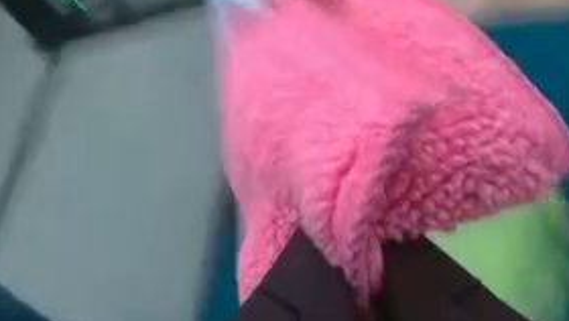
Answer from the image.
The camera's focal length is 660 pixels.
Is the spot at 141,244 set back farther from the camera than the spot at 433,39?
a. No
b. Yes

b

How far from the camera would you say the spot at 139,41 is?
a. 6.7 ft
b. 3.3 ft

a

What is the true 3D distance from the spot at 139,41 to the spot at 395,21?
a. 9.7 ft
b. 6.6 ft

b

